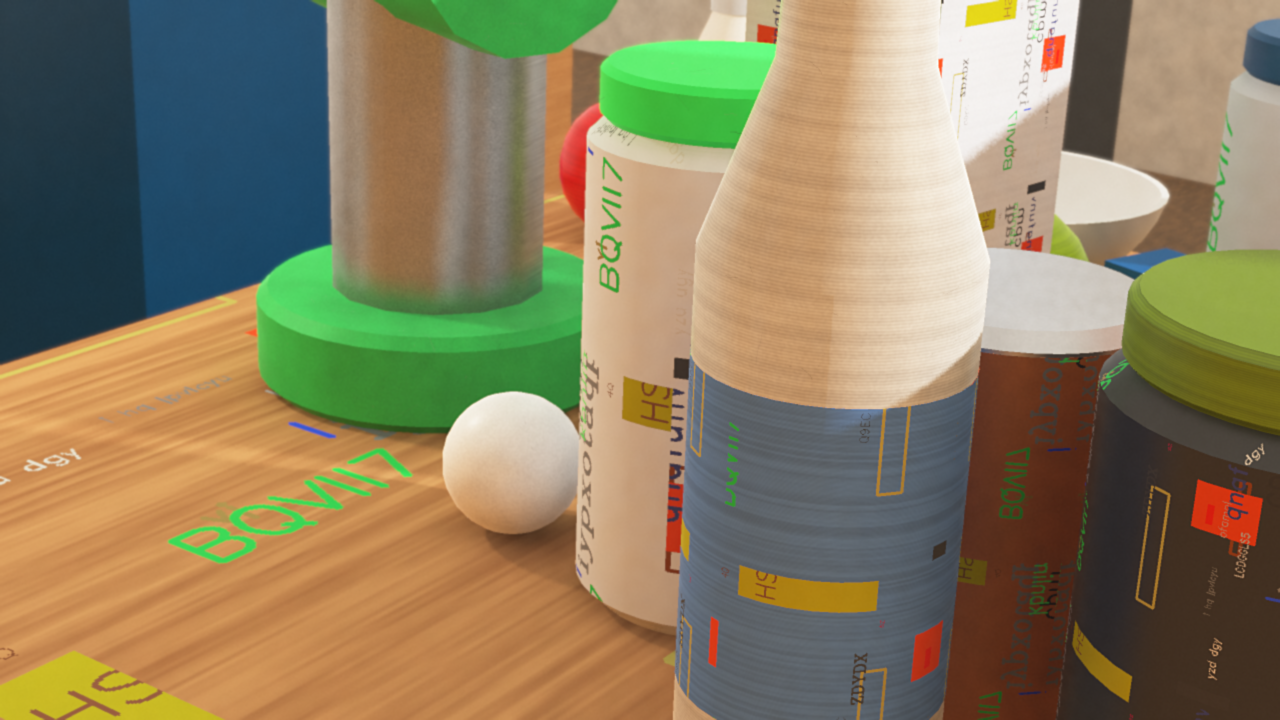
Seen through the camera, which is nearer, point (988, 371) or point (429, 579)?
point (988, 371)

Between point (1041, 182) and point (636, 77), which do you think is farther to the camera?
point (1041, 182)

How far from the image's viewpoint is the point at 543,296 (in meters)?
0.68

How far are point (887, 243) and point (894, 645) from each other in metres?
0.09

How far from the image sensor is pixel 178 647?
0.50 m

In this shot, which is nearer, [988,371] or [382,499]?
[988,371]

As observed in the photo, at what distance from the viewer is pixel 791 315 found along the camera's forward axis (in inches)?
14.28

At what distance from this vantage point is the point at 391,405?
0.64 metres

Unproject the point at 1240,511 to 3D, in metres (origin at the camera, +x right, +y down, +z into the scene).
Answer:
(0.110, 0.028, 0.345)

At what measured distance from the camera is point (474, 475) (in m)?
0.55

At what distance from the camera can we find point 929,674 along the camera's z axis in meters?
0.40

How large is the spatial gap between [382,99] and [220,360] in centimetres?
13.4

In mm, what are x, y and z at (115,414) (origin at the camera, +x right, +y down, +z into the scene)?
(-181, 19, 654)

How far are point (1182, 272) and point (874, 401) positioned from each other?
0.238 ft

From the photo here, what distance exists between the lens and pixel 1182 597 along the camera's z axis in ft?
1.17

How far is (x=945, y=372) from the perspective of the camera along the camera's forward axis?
0.37 m

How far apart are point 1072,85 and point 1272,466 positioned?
340.1cm
